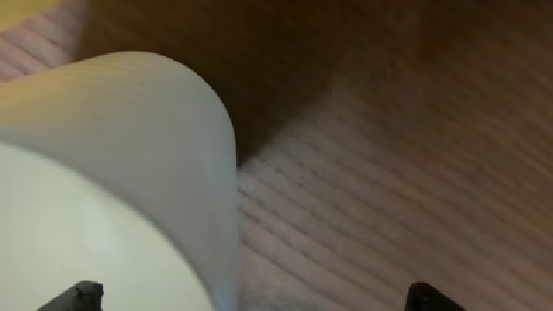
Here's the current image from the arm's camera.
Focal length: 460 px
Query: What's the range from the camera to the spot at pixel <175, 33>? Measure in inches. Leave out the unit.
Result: 5
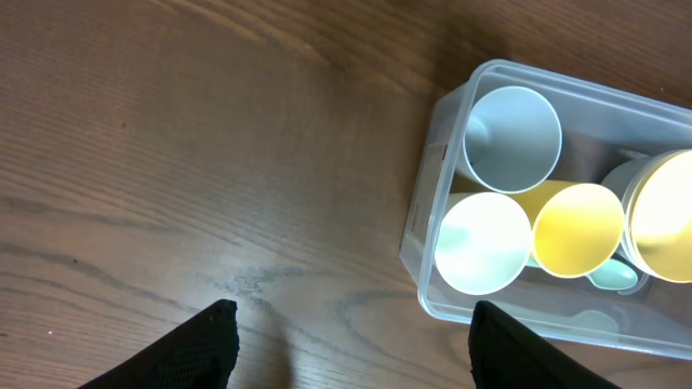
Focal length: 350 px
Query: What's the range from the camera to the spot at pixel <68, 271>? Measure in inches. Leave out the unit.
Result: 12
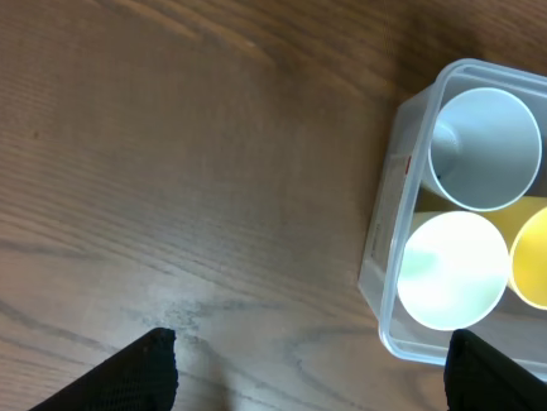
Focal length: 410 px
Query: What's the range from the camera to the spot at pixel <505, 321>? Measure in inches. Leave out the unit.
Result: 14
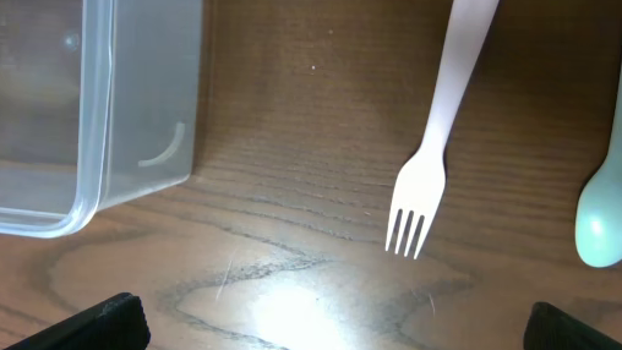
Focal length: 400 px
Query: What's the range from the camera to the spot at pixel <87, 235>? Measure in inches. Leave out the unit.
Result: 10
